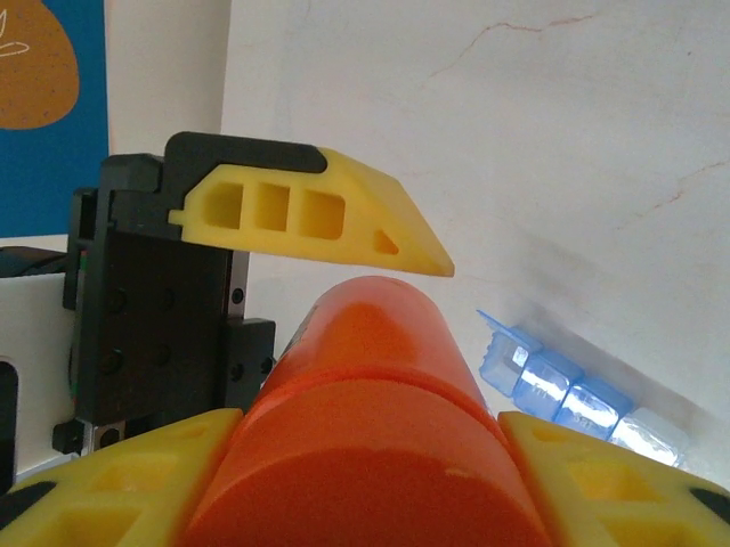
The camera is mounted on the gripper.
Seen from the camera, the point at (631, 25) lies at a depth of 22.8 centimeters.
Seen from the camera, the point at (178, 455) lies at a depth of 7.1 centimeters.
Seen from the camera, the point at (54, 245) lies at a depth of 62.6 centimeters.
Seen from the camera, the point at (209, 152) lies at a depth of 10.3 centimeters.
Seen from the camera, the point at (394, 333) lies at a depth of 8.9 centimeters.
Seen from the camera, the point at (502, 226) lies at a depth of 30.1 centimeters.
